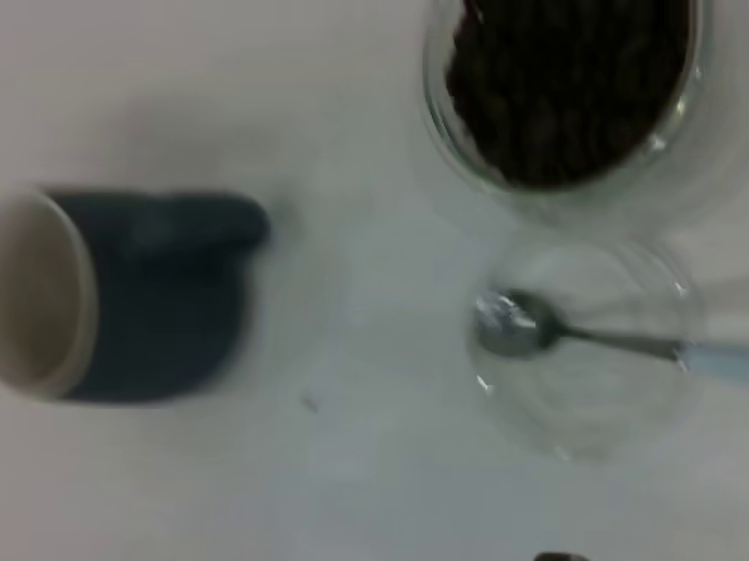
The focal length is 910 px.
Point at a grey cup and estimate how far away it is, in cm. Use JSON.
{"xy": [98, 294], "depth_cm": 34.1}
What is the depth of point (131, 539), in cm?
47.4
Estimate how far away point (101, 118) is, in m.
0.463
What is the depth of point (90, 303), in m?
0.341
